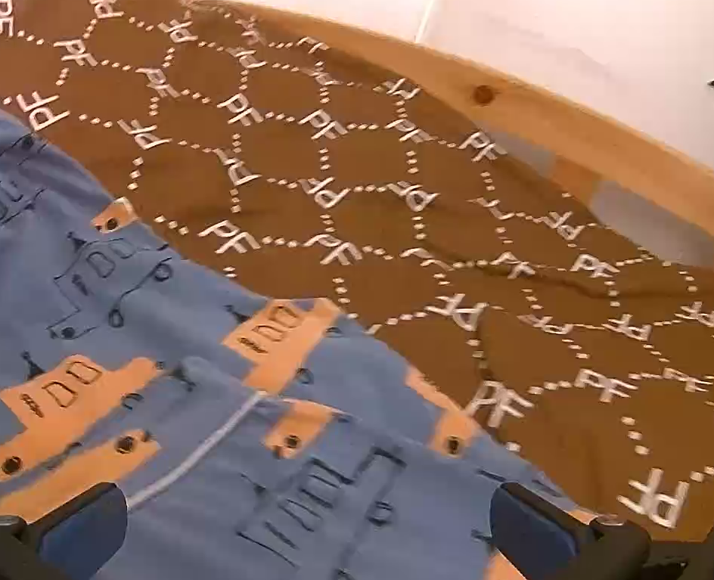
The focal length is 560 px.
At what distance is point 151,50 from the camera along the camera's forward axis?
415 mm

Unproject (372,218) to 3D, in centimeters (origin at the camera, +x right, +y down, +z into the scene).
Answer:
(1.2, -5.4, 42.6)

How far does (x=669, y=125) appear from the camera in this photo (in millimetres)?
499

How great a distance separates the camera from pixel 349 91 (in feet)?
1.64

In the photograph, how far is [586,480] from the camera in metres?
0.25

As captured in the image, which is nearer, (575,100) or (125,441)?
(125,441)

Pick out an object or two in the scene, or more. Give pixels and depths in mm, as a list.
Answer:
- blue pants (120,343): 260 mm
- brown bedspread (378,193): 438 mm

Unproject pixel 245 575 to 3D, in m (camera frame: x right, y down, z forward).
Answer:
(-0.037, 0.096, 0.171)

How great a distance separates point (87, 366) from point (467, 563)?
18.9cm

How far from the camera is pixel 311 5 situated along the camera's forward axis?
2.006 ft

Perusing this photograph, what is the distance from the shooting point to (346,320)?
1.018 feet

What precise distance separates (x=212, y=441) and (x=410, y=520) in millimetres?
87

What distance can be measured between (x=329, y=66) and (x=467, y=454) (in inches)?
16.31

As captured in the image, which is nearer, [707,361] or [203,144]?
[707,361]

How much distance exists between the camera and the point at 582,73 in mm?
523

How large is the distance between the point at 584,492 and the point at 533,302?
0.546 ft

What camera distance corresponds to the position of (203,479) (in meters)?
0.20

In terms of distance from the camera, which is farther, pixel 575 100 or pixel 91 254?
pixel 575 100
